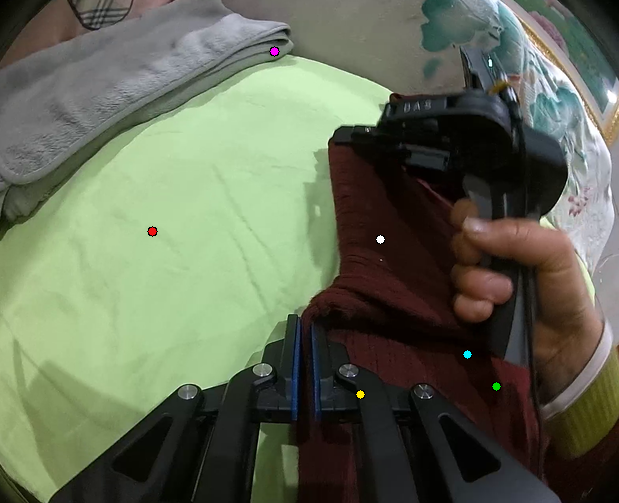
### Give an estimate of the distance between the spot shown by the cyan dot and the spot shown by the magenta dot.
About 44 cm.

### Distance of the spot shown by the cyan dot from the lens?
Approximately 13 cm.

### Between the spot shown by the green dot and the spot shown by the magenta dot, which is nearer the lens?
Should be the spot shown by the green dot.

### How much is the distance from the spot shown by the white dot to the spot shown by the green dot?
The distance is about 14 cm.

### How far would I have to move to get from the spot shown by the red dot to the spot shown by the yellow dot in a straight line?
Approximately 13 cm.

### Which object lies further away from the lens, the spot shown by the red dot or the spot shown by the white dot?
Looks like the spot shown by the white dot.

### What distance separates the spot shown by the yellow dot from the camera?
Approximately 6 cm.

